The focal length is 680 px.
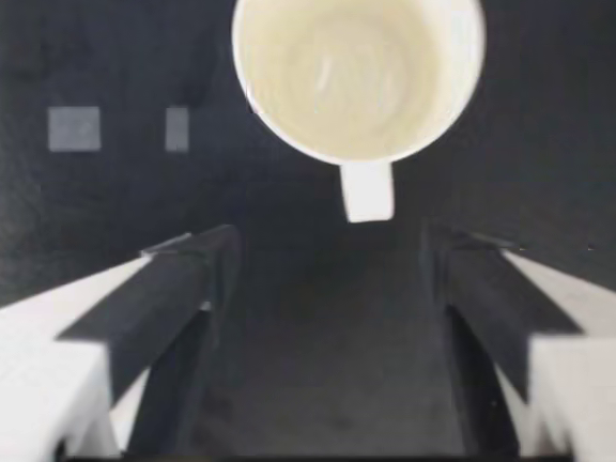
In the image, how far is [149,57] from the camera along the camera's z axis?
0.309m

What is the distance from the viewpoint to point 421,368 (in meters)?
0.320

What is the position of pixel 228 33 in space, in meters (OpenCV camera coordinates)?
(-0.036, -0.089, 0.309)

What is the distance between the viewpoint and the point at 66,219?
0.314m

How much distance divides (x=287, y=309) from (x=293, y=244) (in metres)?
0.031

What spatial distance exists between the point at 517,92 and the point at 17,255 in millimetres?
241

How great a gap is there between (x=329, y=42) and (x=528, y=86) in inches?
3.64

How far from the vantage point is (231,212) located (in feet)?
1.031

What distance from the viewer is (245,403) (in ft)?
1.056

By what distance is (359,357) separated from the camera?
32.0cm

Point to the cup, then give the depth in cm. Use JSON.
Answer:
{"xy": [357, 62], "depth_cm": 30.7}

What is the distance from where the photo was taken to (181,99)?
0.310m

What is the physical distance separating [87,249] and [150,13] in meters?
0.111

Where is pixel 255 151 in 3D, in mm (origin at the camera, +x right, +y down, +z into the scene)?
(-24, -36, 312)

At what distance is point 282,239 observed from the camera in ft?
1.034
